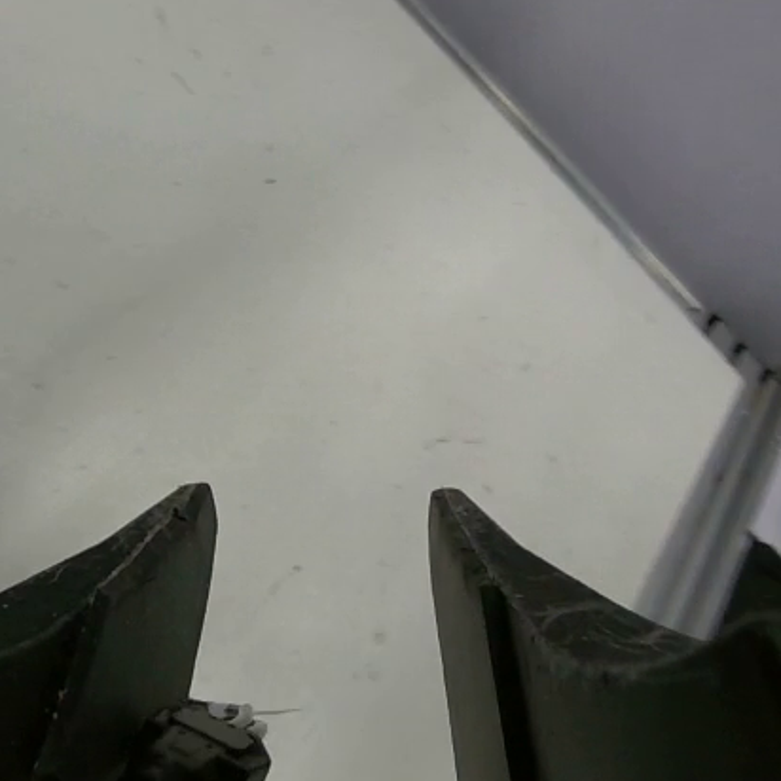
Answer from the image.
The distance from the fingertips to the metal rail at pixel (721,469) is 427 mm.
